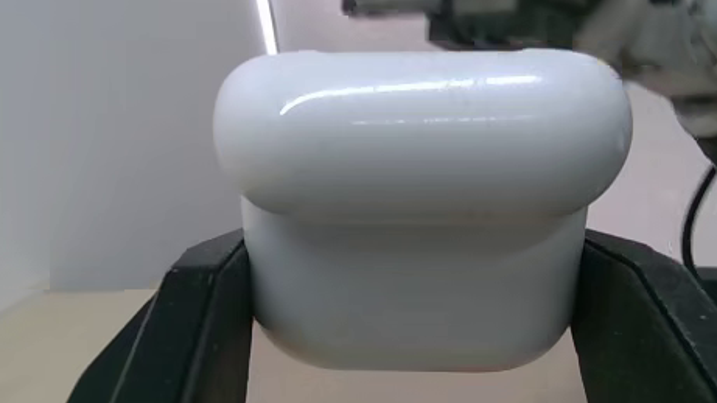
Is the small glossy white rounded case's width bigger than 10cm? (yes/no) no
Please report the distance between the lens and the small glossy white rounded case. ~7.4cm
